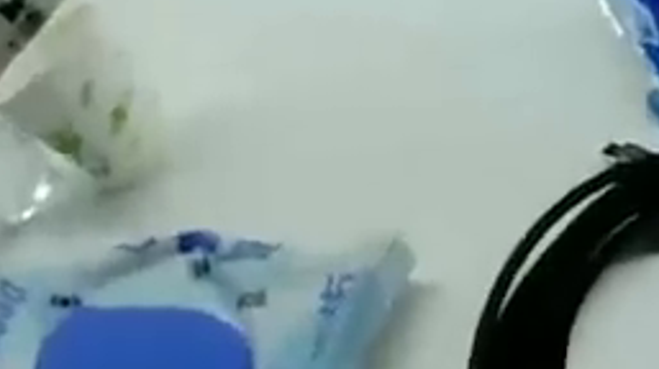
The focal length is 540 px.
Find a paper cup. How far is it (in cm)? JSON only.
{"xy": [73, 90], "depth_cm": 24.1}
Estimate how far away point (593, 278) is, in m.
0.12
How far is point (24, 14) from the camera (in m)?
3.92
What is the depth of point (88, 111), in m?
0.25
